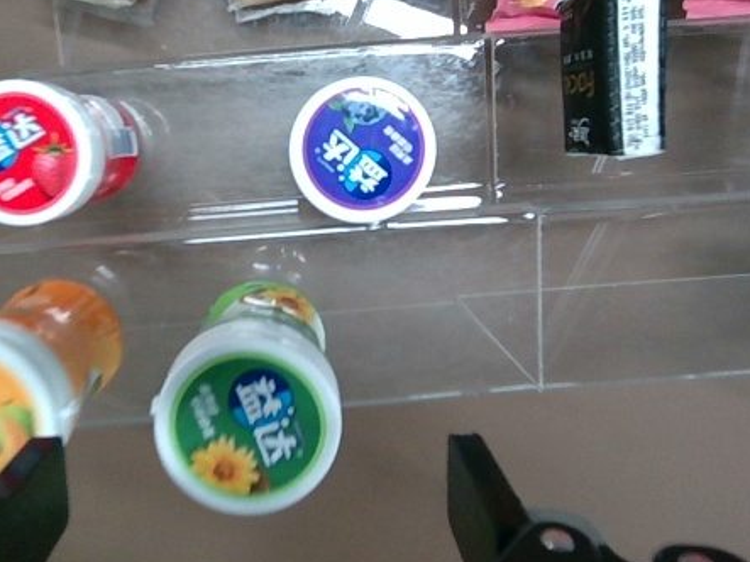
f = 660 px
**Question:** To aim at the black packet at pixel [613, 22], must I shift up or down in what my camera sees?
**Answer:** up

**Question:** Estimate how much forward motion is left before the fingertips come level with the black packet at pixel [613, 22]. [inches] Leave out the unit.
**Answer:** 5.0

**Question:** gripper has to go right for the black packet at pixel [613, 22]? Answer yes or no.
**Answer:** yes

